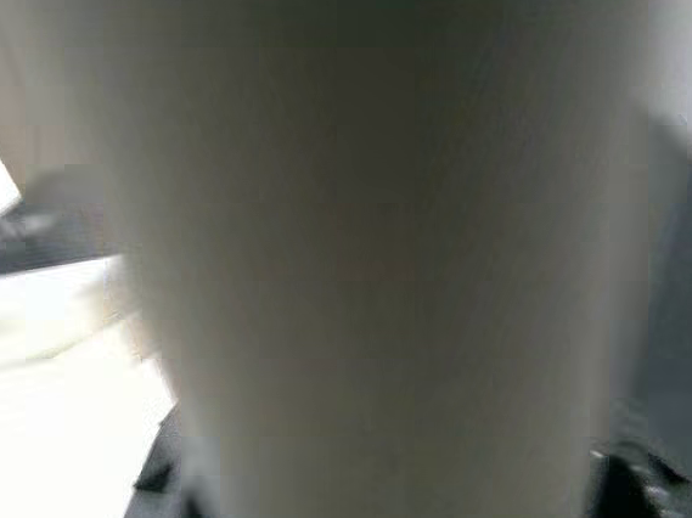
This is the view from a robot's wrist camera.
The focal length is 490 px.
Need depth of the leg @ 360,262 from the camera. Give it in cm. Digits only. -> 5.0
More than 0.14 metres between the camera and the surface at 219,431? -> no
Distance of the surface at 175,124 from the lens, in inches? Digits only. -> 1.9
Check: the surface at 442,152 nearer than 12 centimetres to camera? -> yes
